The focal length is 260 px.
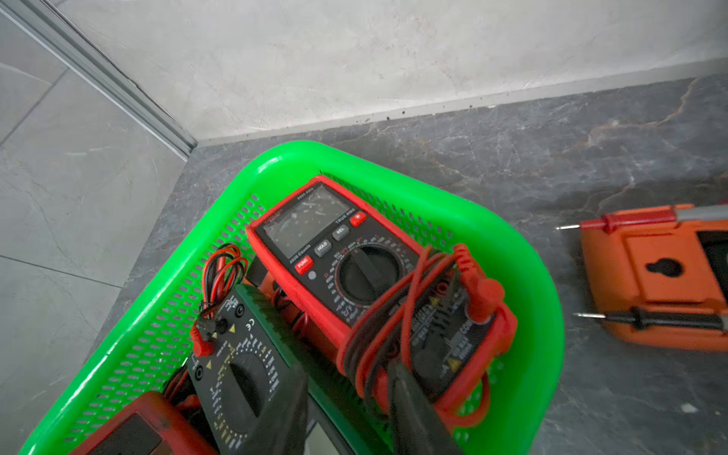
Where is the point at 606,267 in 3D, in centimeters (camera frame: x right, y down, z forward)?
(17.7, 2.5, 17.5)

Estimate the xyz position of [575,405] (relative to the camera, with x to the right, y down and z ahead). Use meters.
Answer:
(0.153, 0.112, 0.172)

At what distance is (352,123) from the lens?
1.227ft

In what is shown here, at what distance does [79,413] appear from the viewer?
0.204 meters

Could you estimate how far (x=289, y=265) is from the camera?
0.543ft

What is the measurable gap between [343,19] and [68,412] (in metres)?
0.421

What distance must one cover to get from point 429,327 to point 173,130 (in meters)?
0.590

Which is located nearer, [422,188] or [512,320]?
[512,320]

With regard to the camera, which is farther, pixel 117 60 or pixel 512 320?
pixel 117 60

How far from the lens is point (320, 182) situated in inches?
7.85

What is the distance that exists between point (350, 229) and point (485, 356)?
0.099 m

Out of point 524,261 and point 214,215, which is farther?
point 214,215

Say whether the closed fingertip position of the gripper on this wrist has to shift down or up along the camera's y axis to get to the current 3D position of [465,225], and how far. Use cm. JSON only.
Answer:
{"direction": "up", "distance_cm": 5.2}

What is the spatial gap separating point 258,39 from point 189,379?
36.3 cm

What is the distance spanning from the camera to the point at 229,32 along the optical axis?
1.064ft

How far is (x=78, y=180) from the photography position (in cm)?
40.2

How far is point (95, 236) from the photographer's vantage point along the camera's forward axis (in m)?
0.425

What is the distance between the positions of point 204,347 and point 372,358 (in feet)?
0.476

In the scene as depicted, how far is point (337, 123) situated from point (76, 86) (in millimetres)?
410

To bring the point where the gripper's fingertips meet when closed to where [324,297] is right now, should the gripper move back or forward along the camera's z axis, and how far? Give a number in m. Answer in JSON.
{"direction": "forward", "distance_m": 0.054}

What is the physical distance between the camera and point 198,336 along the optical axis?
0.636 ft

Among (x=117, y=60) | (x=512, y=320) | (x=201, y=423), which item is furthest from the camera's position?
(x=117, y=60)

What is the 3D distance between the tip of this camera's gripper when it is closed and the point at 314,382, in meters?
0.076

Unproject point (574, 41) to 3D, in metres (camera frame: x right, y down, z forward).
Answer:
(0.226, -0.175, 0.256)

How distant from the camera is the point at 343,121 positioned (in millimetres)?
384

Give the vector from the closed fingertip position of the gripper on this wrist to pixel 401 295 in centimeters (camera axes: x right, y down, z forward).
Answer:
(2.5, -1.9, 3.2)

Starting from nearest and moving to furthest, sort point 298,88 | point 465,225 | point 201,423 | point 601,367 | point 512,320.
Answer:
point 512,320 < point 465,225 < point 601,367 < point 201,423 < point 298,88
